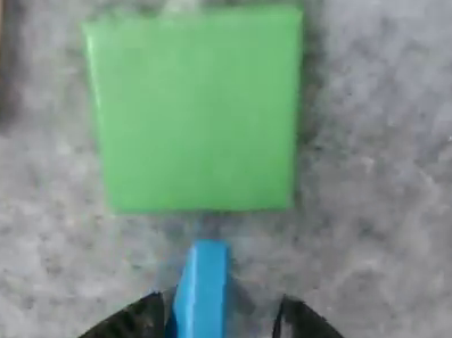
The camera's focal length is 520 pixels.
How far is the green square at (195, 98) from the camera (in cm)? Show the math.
Physical size ≈ 4.1 cm
Opposite edges: (192, 13), (199, 209)
Apparent size = sqrt((199 - 192)^2 + (209 - 13)^2) = 196 px
Depth = focal length * physical size / apparent size = 520 * 4.1 / 196 = 10.9 cm
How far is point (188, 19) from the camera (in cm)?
9.8
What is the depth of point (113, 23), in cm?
10.1
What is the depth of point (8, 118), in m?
0.118
